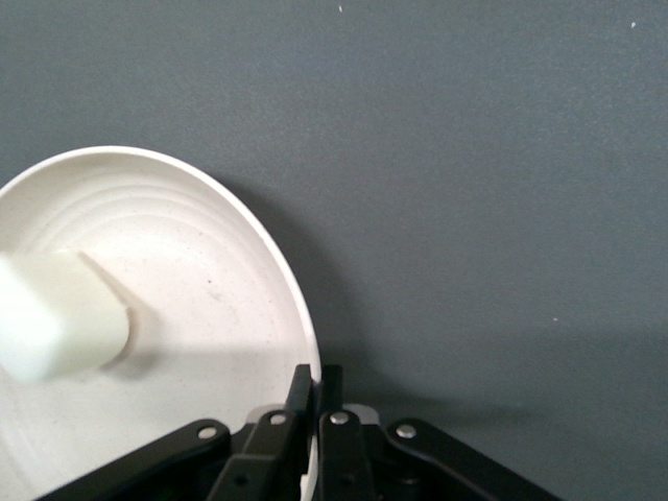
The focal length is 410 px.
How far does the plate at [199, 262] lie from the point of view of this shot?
18.4 centimetres
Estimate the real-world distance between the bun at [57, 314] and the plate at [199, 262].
6.0 centimetres
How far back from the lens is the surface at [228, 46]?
18.2 centimetres
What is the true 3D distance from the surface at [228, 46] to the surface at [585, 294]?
18.4 centimetres
